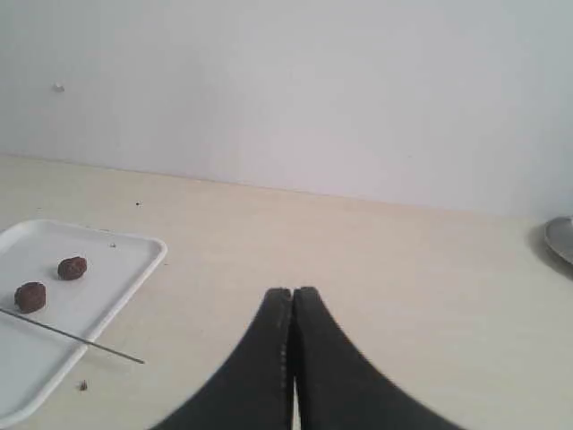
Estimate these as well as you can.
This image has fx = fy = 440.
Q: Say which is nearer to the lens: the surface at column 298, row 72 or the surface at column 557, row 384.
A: the surface at column 557, row 384
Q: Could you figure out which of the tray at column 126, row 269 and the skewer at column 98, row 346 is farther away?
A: the tray
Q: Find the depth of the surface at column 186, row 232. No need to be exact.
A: roughly 56 cm
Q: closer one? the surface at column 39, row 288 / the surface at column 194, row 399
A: the surface at column 194, row 399
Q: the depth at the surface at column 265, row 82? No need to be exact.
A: roughly 63 cm
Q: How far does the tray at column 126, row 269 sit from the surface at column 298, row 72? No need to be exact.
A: roughly 34 cm
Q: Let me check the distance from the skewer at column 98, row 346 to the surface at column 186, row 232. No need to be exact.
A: roughly 20 cm
